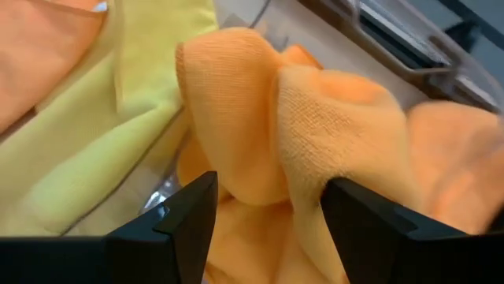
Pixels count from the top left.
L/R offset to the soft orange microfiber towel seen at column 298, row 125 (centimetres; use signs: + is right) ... 1
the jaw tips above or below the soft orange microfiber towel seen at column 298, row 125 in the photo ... below
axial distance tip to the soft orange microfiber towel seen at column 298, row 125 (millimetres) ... 13
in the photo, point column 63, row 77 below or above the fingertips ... above
